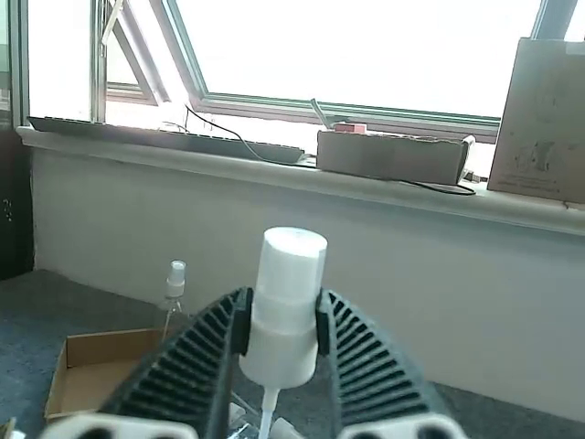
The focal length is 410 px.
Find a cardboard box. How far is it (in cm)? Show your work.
Pixel: (372, 155)
Edges: (317, 155), (465, 160)
Apparent span = √((465 - 317)² + (160 - 155)²) = 148 px
True span ≈ 17.8 cm
Distance = focal length · true span / apparent span = 410 · 17.8 / 148 = 49.3 cm
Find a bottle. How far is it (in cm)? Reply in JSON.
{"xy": [171, 319], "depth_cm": 50.8}
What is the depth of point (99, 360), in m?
0.52
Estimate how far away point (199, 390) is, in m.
0.09
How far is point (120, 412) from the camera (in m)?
0.08
